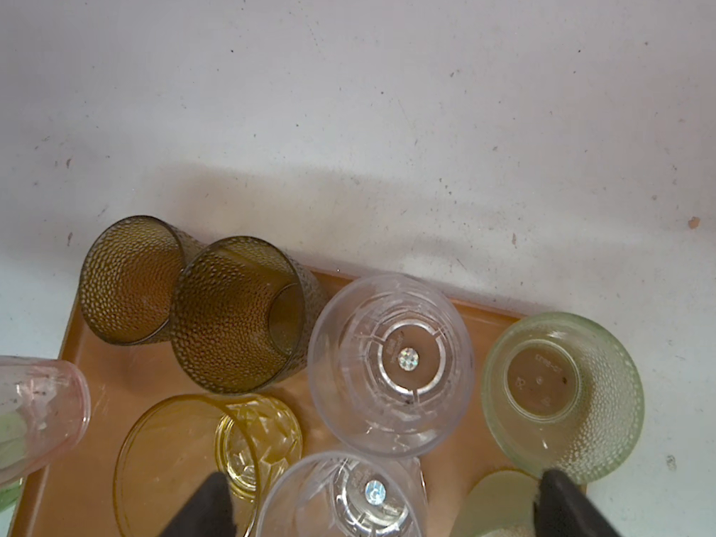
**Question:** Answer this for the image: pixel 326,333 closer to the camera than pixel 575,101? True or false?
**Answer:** True.

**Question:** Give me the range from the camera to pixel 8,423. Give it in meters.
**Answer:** 0.275 metres.

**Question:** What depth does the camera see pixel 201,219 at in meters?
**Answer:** 0.380 metres.

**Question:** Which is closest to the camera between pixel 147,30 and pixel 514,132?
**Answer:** Pixel 514,132.

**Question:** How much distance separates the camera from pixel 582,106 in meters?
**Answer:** 0.315 metres.

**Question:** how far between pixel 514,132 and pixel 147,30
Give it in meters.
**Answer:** 0.327 metres.

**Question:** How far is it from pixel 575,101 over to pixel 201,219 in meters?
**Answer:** 0.290 metres.

